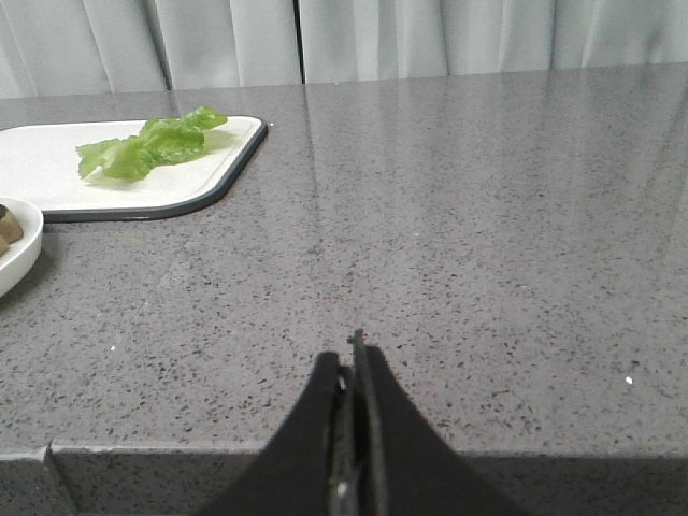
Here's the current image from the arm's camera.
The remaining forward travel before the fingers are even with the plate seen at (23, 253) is 18 centimeters.
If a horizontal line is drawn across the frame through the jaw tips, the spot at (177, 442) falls below it.
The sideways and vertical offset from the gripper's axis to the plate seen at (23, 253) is 18 centimeters left and 4 centimeters down.
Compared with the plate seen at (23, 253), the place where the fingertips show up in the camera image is lower.
